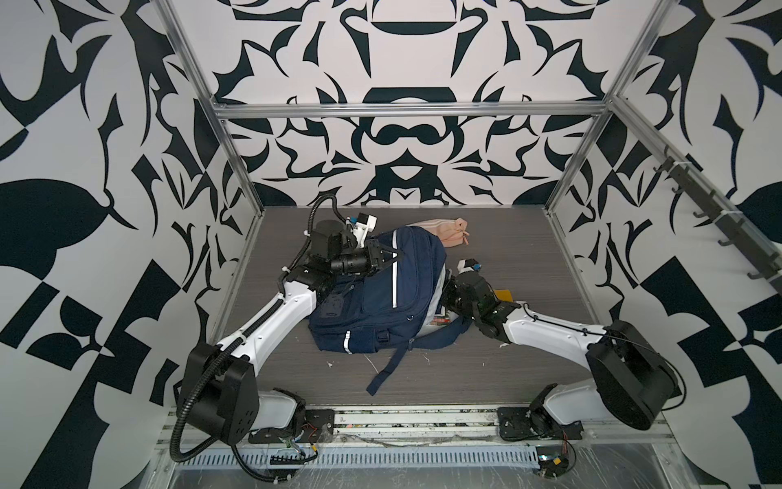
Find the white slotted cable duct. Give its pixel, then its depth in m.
(474, 456), 0.719 m
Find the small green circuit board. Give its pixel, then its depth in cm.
(553, 460), 71.7 cm
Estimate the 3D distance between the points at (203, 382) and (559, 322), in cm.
56.1
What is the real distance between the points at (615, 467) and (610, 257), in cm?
55.3
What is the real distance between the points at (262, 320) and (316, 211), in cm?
22.5
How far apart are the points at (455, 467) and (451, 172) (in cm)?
90.8
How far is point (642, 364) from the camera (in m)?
0.469
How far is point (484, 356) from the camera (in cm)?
87.0
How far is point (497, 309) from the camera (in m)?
0.669
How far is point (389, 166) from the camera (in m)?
1.166
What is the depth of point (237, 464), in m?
0.699
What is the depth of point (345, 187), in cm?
122.0
